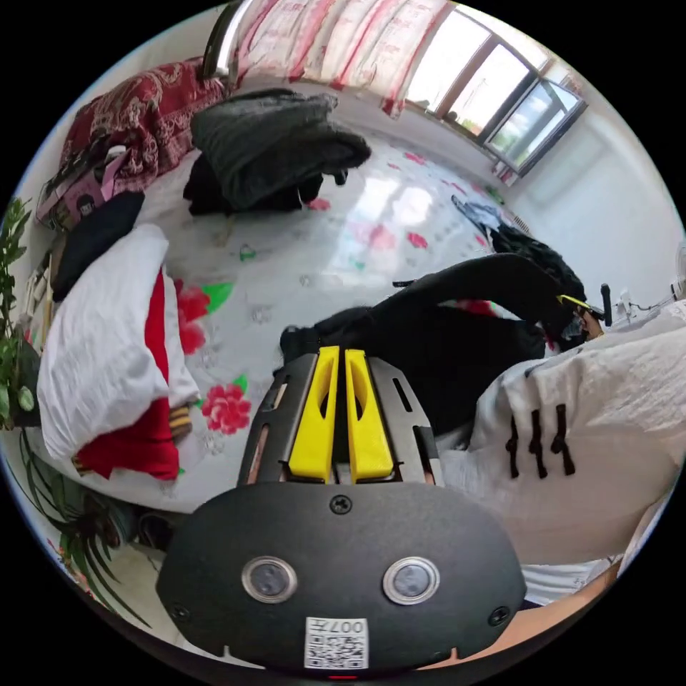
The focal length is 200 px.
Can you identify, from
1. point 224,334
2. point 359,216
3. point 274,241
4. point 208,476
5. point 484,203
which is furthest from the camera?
point 484,203

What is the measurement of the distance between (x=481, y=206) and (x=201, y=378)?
1544mm

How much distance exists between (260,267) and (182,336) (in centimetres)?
21.1

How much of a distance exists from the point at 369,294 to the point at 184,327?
39.0cm

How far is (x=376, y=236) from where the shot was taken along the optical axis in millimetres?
525

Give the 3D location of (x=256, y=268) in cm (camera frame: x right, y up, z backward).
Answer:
(-19.0, 17.5, -38.3)

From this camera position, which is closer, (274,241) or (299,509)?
(299,509)

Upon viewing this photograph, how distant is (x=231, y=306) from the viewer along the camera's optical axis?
340mm

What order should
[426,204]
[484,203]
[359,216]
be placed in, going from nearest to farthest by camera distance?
[359,216], [426,204], [484,203]

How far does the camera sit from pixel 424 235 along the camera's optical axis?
0.608 meters

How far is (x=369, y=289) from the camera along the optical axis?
1.461ft

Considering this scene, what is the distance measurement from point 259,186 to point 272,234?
13.1 cm

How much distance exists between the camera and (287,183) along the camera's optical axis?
1.117ft

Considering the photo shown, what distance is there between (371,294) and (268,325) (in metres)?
0.234

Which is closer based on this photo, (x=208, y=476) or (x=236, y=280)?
(x=208, y=476)

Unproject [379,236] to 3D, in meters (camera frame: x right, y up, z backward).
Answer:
(0.100, 0.335, -0.530)

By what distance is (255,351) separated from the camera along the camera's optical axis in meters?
0.329

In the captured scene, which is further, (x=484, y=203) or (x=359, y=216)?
(x=484, y=203)

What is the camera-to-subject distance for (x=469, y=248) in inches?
27.34

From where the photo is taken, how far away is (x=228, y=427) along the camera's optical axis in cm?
27.3

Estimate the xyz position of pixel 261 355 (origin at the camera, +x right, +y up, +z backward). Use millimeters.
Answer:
(-147, -9, -330)

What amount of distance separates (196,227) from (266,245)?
21.5 centimetres

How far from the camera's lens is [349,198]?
56.9 cm
